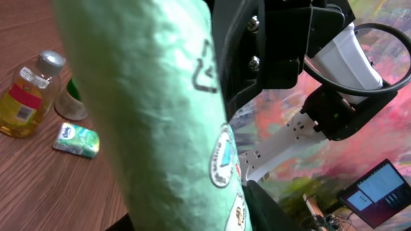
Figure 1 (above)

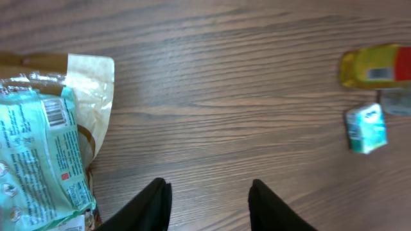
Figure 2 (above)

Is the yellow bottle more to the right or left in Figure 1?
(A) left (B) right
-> A
